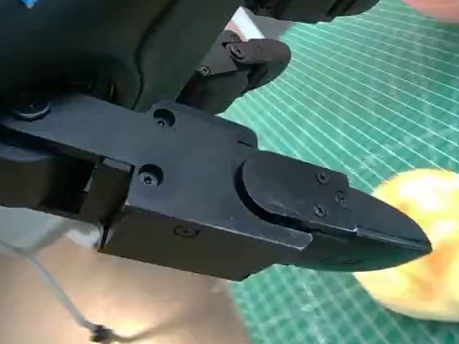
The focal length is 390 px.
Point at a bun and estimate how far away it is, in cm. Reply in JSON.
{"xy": [450, 259], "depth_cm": 16.4}
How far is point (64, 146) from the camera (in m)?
0.06
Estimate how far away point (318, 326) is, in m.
0.22
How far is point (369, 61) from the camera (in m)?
0.36
